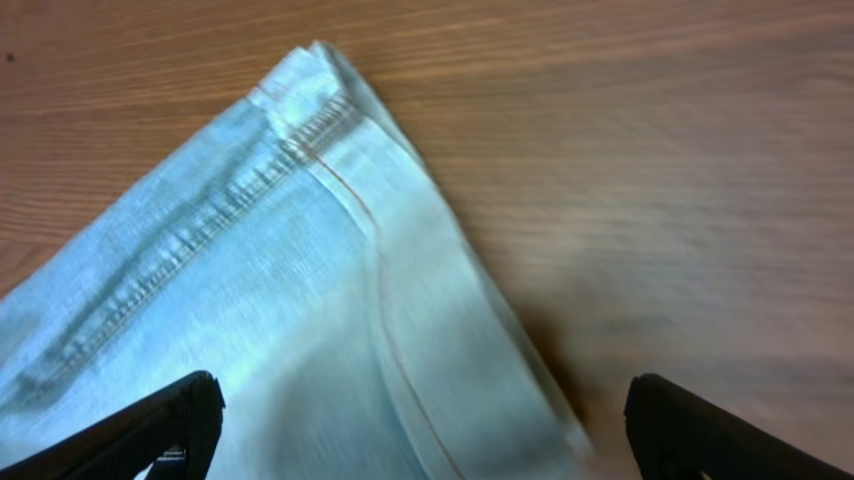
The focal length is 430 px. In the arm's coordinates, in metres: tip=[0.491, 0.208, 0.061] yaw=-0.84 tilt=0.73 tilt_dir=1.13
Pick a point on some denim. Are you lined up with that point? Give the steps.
Denim: pixel (274, 271)
Where the gripper would land, going straight down: (484, 376)
Error right in the picture ≈ -0.096 m
Error up in the picture ≈ 0.042 m
Picture right, in the arm's axes = (cos(yaw), sin(yaw)) = (cos(-0.84), sin(-0.84)) = (0.667, -0.745)
Picture up, in the arm's axes = (-sin(yaw), cos(yaw)) = (0.745, 0.667)
Move = error right × picture right + error up × picture up = -0.096 × (0.667, -0.745) + 0.042 × (0.745, 0.667) = (-0.033, 0.100) m
Target = tip + move = (0.491, 0.208) + (-0.033, 0.100) = (0.458, 0.308) m
Distance to move = √((-0.033)² + 0.100²) = 0.105 m
Lined up (within 0.02 m)? 0.105 ≥ 0.02, so no
